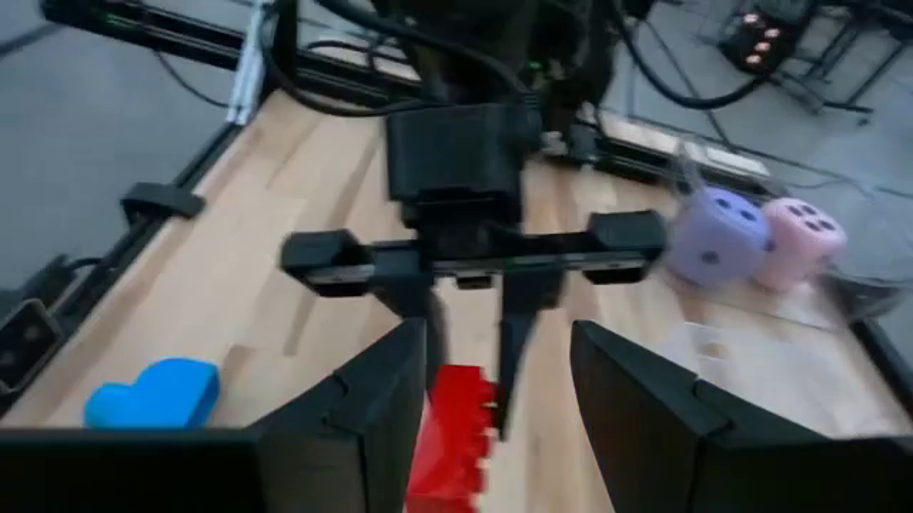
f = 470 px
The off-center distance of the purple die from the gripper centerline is 260 mm right.
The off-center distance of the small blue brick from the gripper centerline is 176 mm left.
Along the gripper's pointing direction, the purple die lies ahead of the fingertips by 357 mm.
